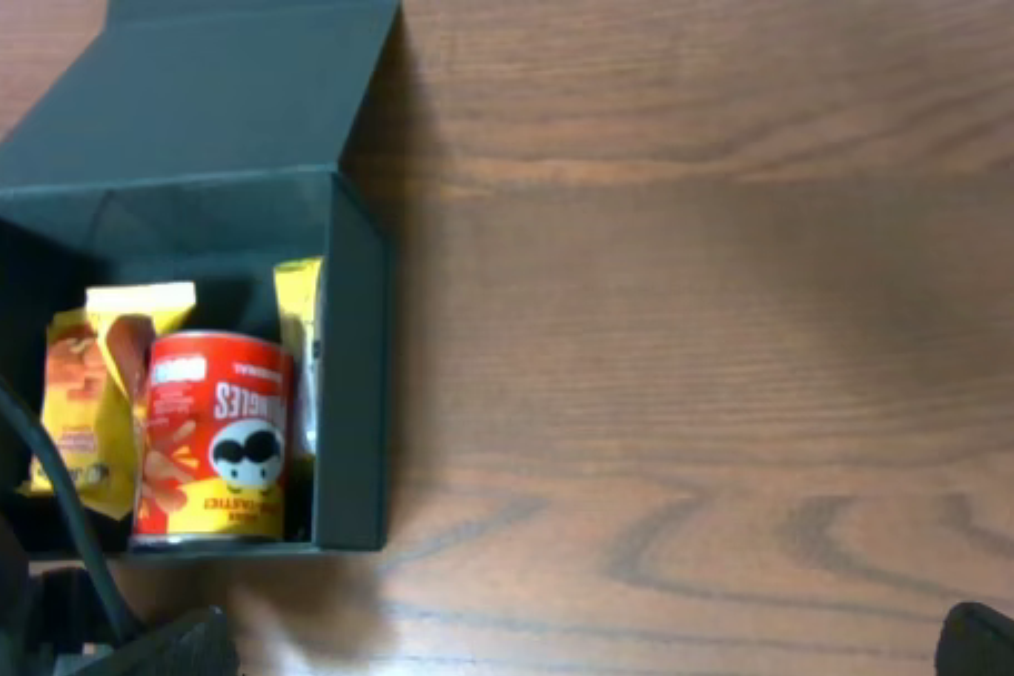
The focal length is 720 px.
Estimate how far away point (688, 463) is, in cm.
38.0
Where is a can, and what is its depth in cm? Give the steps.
Position in the image: (219, 374)
Opposite edges: (207, 541), (221, 333)
Size in the image = √((221 − 207)² + (541 − 333)²) = 208 px
Real size ≈ 10.0 cm
Depth = focal length × real size ÷ size in the image = 720 × 10.0 ÷ 208 = 34.6 cm
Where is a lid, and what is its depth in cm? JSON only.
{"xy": [210, 90], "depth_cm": 39.1}
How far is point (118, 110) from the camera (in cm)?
38.3
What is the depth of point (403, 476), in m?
0.391
